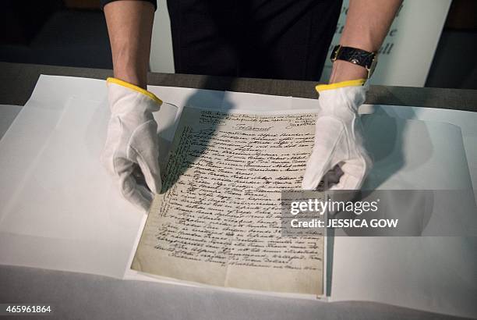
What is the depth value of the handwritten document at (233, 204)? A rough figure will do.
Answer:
73 cm
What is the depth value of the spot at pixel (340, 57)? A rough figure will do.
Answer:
78 cm
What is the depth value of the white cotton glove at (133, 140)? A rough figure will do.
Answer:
70 cm
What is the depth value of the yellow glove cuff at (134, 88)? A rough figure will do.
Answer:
72 cm
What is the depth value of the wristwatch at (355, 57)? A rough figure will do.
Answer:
77 cm
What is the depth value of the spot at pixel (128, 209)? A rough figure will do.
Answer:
74 cm
